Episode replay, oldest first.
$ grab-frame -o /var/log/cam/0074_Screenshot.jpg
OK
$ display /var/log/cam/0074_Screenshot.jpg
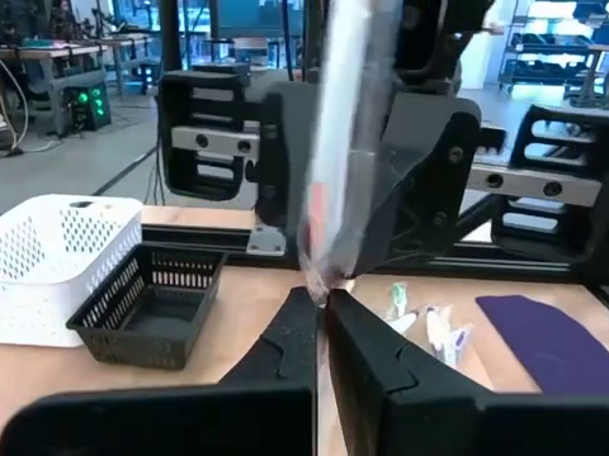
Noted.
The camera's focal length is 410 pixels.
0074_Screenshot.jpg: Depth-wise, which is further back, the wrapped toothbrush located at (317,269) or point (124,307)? point (124,307)
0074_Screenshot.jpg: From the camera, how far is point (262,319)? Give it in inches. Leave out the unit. 17.5
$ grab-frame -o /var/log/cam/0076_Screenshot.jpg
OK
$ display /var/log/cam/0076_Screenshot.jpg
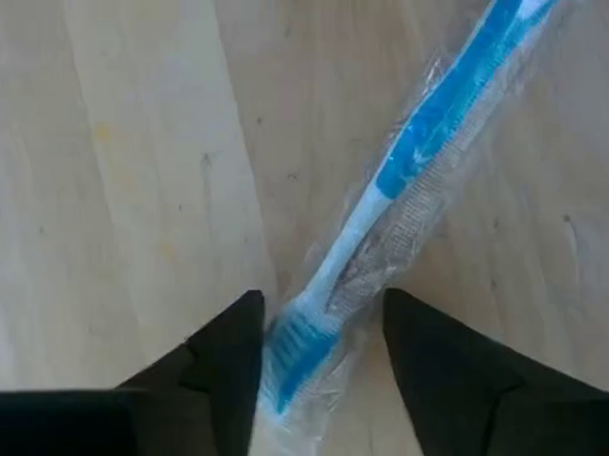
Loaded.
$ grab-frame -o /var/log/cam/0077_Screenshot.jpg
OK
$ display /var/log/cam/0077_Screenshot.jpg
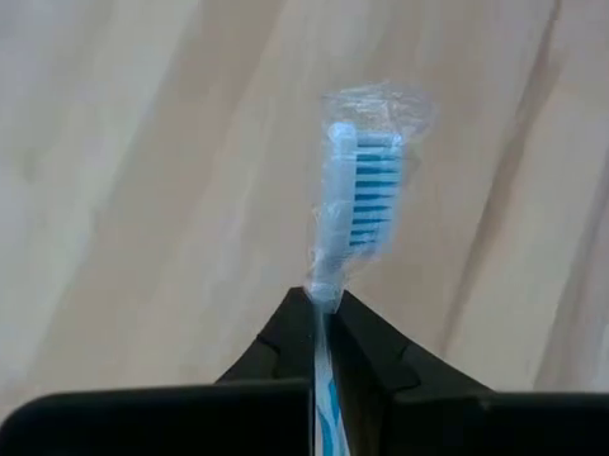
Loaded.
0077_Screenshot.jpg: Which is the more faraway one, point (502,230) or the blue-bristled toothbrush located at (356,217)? point (502,230)
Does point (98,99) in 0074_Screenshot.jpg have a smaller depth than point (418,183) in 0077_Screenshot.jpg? nope
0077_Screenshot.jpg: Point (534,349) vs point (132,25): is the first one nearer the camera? yep
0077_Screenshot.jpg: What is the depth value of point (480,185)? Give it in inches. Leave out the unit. 8.4
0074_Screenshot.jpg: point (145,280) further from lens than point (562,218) yep
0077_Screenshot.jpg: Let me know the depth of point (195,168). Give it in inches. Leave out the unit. 8.6
